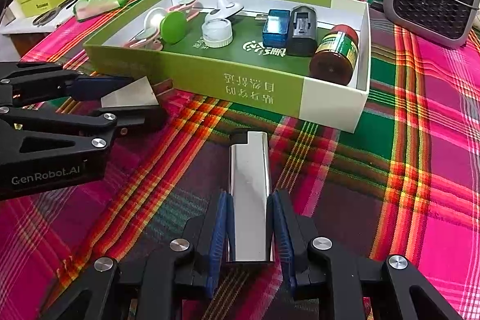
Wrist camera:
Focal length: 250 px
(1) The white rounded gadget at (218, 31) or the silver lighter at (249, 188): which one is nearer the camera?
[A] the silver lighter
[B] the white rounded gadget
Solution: A
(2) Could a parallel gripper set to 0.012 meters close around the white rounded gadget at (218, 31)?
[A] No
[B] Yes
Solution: A
